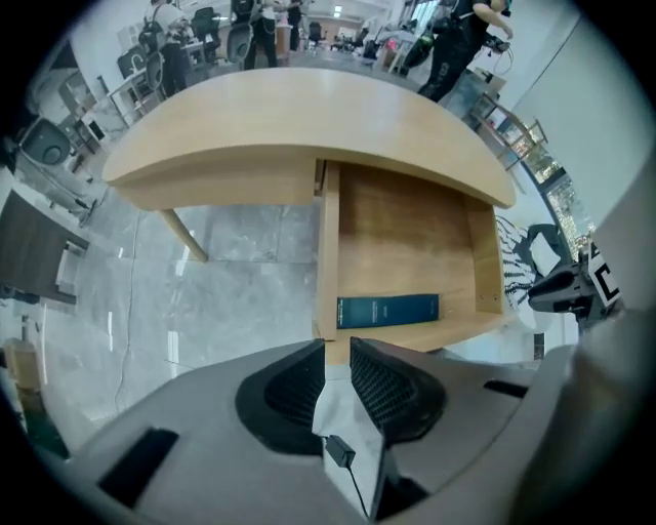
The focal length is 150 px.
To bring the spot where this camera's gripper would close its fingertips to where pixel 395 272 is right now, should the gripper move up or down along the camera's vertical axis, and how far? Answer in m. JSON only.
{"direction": "up", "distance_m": 0.040}

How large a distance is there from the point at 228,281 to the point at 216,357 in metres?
0.265

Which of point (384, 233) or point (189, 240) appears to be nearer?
point (384, 233)

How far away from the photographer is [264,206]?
0.599m

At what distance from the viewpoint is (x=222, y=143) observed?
114 millimetres

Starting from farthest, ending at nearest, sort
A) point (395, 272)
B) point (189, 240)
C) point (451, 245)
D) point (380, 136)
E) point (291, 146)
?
point (189, 240)
point (451, 245)
point (395, 272)
point (380, 136)
point (291, 146)

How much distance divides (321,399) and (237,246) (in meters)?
0.612

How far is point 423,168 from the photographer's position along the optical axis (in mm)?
145

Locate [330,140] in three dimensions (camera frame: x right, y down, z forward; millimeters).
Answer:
(-3, -121, 131)

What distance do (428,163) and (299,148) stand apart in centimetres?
14.6

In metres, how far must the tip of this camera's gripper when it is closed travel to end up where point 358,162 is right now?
0.165

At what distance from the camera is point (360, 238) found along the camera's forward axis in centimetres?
22.5

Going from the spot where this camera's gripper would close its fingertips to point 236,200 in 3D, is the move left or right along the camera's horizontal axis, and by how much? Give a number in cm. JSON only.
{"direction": "left", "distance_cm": 17.0}

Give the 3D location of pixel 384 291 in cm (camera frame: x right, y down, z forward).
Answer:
(7.5, 4.1, 22.0)

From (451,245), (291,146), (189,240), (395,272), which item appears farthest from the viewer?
(189,240)

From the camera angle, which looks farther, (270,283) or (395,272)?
(270,283)

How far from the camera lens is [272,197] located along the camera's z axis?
0.228m

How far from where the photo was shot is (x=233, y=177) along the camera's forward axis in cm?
17.4

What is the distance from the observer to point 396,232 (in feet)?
0.784

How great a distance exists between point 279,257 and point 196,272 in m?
0.329

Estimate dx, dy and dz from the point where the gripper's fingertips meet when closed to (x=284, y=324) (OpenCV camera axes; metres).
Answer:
(-0.169, 0.146, 0.366)

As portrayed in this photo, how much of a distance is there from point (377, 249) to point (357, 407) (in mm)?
545

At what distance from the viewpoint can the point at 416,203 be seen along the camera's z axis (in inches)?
10.12

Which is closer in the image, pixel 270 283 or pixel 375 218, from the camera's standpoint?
pixel 375 218

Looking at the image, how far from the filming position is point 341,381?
1.445 feet

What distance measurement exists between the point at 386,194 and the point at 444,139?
0.149 m

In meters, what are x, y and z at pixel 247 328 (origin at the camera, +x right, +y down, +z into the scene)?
(-0.282, 0.214, 0.451)
